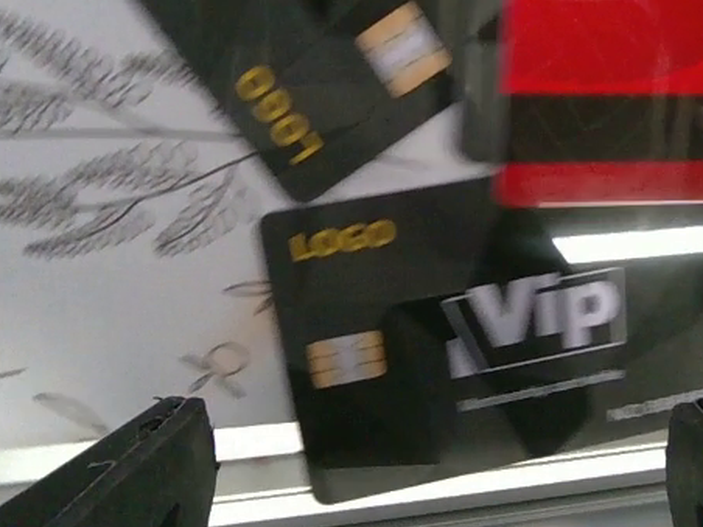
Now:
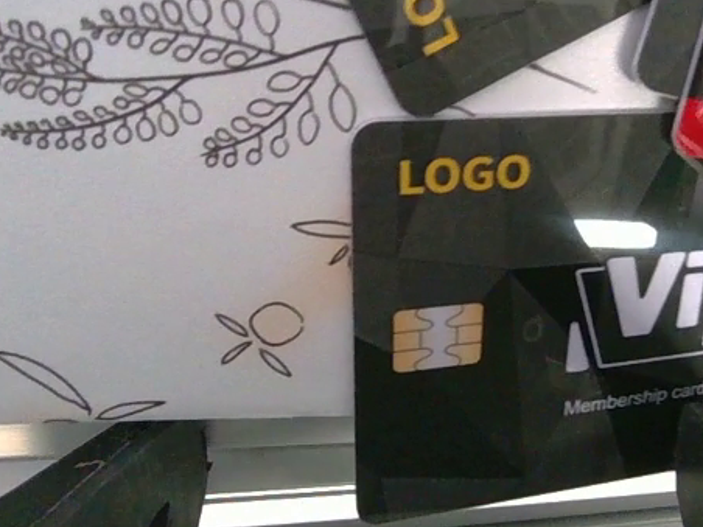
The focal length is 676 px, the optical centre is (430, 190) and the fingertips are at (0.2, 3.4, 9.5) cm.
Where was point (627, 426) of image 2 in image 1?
[522, 417]
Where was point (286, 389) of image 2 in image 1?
[244, 406]
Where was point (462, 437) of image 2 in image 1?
[382, 434]
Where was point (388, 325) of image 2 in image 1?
[304, 354]
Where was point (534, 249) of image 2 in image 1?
[408, 287]
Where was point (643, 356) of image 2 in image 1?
[517, 361]
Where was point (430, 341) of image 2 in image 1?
[340, 362]
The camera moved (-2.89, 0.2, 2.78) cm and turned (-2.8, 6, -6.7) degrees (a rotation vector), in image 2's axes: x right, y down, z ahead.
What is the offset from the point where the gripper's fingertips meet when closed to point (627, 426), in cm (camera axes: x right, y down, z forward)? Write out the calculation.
Same point in image 1: (522, 417)
Lens distortion: small
With the camera's turn undone = (522, 417) rotated by (2.8, -6, 6.7) degrees = (425, 384)
Shift in x = 425 − 627 = -202 px
Pixels from centre = 425 − 430 = -5 px
Depth = (focal length × move right − pixels from centre × move ahead) ÷ shift = (676 × (-2.89) − (-5) × 2.78) ÷ (-202) = (-1953.64 − (-13.9)) ÷ (-202) = -1939.74 ÷ (-202) = 9.6 cm
Right of the camera = (x − centre x) × depth ÷ focal length = (627 − 430) × 9.6 ÷ 676 = 2.8 cm
Down from the camera = (y − centre y) × depth ÷ focal length = (426 − 190) × 9.6 ÷ 676 = 3.4 cm
Offset = (right, down, depth) − fingertips = (2.8, 3.4, 9.6) − (0.2, 3.4, 9.5) = (2.6, 0.0, 0.1) cm
Is that point where the fingertips would close? maybe
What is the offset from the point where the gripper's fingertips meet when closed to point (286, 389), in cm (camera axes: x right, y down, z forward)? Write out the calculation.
Same point in image 1: (244, 406)
Lens distortion: small
With the camera's turn undone = (244, 406) rotated by (2.8, -6, 6.7) degrees = (146, 350)
Shift in x = 146 − 286 = -140 px
Pixels from centre = 146 − 430 = -284 px
Depth = (focal length × move right − pixels from centre × move ahead) ÷ shift = (676 × (-2.89) − (-284) × 2.78) ÷ (-140) = (-1953.64 − (-789.52)) ÷ (-140) = -1164.12 ÷ (-140) = 8.3 cm
Right of the camera = (x − centre x) × depth ÷ focal length = (286 − 430) × 8.3 ÷ 676 = -1.8 cm
Down from the camera = (y − centre y) × depth ÷ focal length = (389 − 190) × 8.3 ÷ 676 = 2.4 cm
Offset = (right, down, depth) − fingertips = (-1.8, 2.4, 8.3) − (0.2, 3.4, 9.5) = (-2.0, -1.0, -1.2) cm
Is that point where the fingertips would close? maybe
